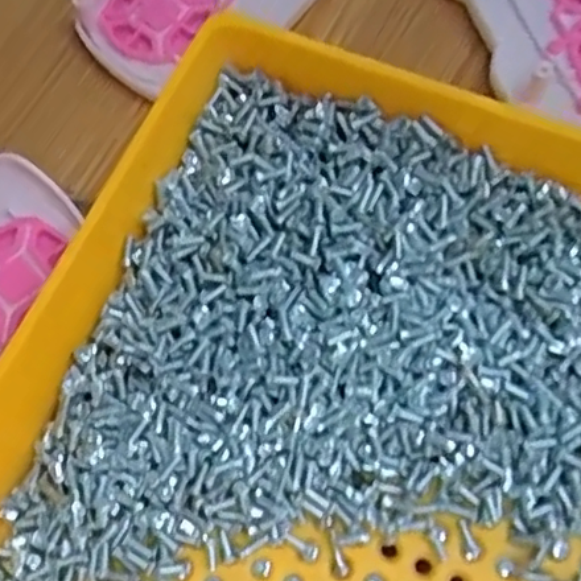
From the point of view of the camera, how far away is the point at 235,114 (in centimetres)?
16.8

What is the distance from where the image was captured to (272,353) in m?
0.15

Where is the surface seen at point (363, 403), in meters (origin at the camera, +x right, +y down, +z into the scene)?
(0.014, 0.022, 0.147)

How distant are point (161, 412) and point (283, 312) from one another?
1.23 inches

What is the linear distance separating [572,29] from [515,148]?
0.07 metres

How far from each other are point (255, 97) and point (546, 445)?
94 mm

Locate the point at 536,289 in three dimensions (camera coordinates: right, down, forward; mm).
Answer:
(48, 0, 150)

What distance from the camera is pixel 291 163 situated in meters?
0.16

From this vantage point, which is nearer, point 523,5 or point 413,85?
point 413,85

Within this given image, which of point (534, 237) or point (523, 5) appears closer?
point (534, 237)

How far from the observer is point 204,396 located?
15.0cm

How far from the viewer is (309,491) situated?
0.15 metres

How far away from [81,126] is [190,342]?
0.310ft

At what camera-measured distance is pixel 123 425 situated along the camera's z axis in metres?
0.15

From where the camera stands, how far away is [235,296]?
15.3cm

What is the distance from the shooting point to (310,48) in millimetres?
159

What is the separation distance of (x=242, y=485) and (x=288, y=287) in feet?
0.13

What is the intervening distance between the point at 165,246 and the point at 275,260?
24 mm

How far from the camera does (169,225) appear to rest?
15.9 centimetres

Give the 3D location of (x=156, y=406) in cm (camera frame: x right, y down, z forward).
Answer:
(-2.6, 2.3, 14.8)
